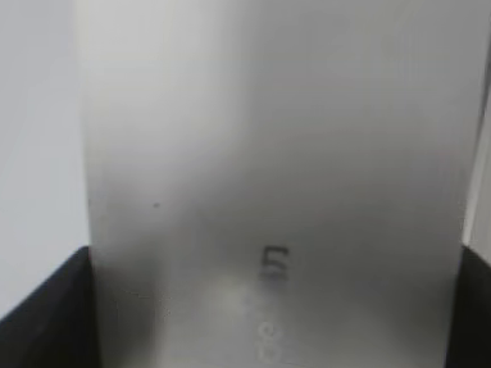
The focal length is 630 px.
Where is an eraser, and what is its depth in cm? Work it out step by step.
Pixel: (273, 126)
Edges: (87, 178), (468, 178)
Size in pixels = 468 - 87 = 381 px
True size ~ 6.1 cm
Distance from the camera = focal length * true size / size in pixels = 630 * 6.1 / 381 = 10.1 cm
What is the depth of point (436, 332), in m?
0.107
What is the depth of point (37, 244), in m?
0.277
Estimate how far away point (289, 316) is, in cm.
10.6
